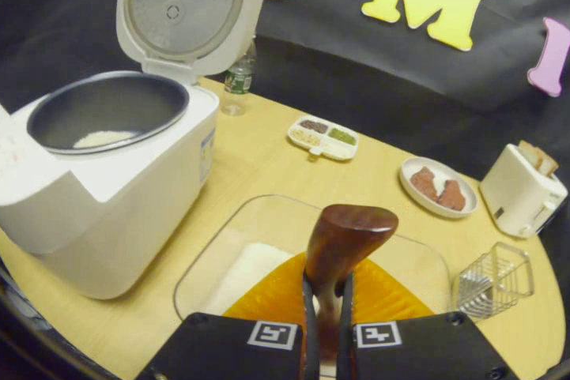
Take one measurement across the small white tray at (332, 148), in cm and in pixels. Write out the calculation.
Real span ≈ 16.3 cm
Edges: (290, 128), (357, 149)
Apparent span = sqrt((357 - 290)^2 + (149 - 128)^2) = 70 px
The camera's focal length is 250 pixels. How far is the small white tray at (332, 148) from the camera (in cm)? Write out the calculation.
Depth = focal length * real span / apparent span = 250 * 16.3 / 70 = 58.2 cm
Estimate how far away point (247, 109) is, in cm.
63.3
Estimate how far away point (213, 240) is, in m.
0.274
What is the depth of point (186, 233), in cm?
26.9
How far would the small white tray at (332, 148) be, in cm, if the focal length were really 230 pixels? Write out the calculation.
Depth = focal length * real span / apparent span = 230 * 16.3 / 70 = 53.6 cm
